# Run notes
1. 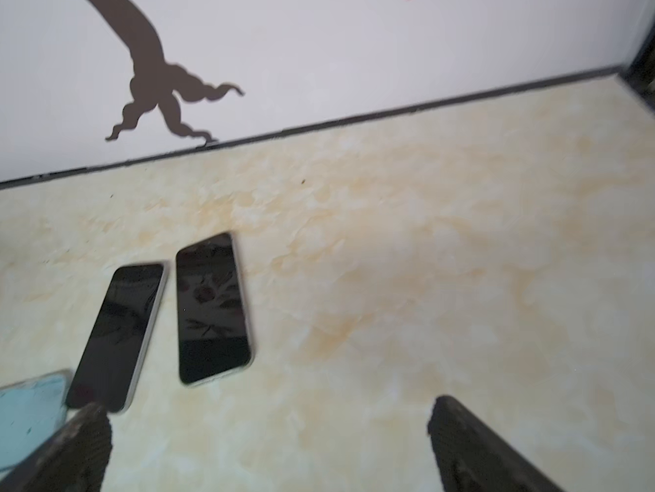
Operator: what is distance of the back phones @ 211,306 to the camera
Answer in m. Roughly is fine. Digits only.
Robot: 0.32
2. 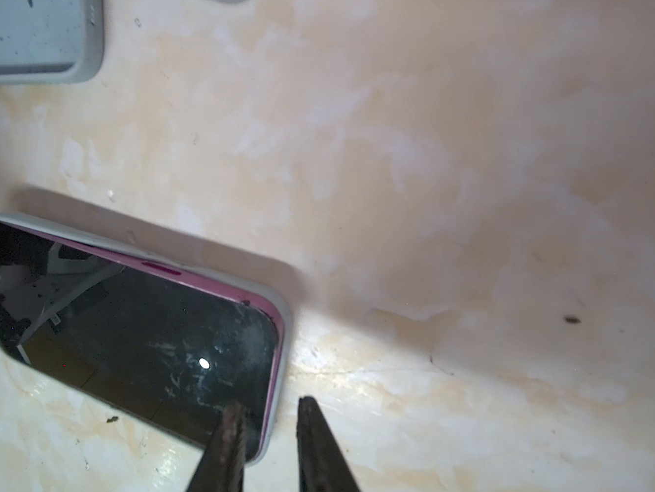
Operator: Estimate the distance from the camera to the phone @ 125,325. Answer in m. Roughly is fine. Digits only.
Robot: 0.13
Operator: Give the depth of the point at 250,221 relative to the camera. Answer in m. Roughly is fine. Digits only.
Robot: 0.13
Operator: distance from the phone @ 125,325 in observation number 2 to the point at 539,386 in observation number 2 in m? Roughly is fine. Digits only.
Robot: 0.15
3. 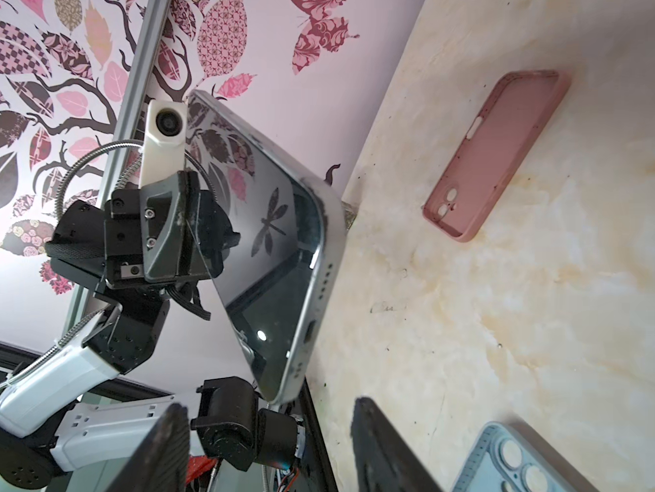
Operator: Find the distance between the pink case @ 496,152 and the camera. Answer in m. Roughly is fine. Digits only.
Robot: 0.34
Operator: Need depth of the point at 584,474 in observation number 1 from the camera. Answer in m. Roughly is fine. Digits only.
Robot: 0.24
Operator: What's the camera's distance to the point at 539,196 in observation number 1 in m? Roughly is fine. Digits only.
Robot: 0.35
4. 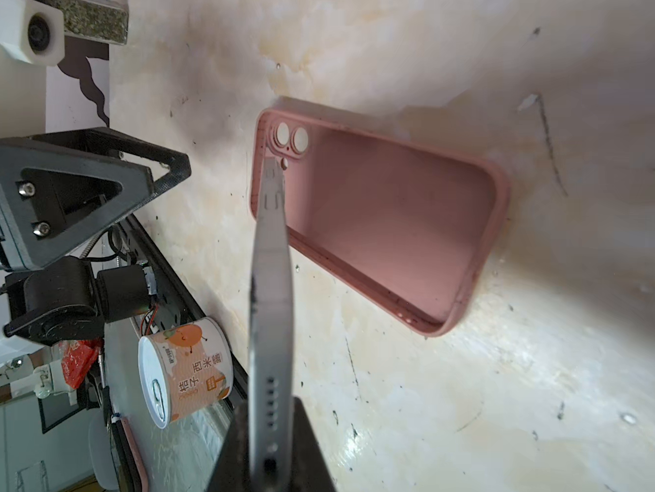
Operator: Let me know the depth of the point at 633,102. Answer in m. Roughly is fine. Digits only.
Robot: 0.11
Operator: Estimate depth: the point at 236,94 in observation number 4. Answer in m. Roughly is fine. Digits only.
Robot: 0.24
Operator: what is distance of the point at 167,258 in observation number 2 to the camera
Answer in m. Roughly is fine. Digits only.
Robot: 0.13
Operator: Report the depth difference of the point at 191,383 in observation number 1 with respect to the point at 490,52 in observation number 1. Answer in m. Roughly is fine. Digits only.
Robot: -0.16
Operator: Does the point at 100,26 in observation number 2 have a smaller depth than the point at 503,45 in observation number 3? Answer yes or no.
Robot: Yes
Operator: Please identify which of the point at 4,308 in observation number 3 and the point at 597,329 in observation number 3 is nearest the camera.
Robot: point at 597,329 in observation number 3
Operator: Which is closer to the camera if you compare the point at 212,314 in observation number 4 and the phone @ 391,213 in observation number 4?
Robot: phone @ 391,213 in observation number 4
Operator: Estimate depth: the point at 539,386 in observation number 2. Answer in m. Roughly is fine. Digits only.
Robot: 0.13
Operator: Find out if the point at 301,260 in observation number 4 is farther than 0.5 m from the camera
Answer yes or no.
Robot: No
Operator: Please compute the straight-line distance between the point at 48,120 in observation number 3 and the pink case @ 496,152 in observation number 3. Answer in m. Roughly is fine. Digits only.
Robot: 0.73
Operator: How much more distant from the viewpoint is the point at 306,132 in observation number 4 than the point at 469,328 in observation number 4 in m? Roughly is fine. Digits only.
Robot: 0.04
